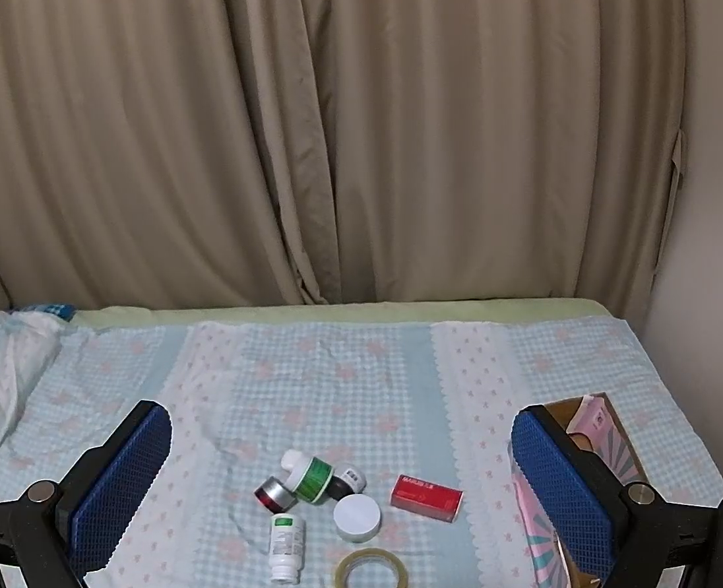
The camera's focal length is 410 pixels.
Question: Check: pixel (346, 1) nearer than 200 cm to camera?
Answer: yes

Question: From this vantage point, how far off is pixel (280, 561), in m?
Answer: 0.481 m

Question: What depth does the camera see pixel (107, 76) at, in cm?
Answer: 74.0 cm

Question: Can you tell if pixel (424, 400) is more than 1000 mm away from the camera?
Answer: no

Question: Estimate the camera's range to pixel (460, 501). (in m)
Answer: 0.563 m

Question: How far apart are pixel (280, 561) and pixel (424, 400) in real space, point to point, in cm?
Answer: 42.8 cm

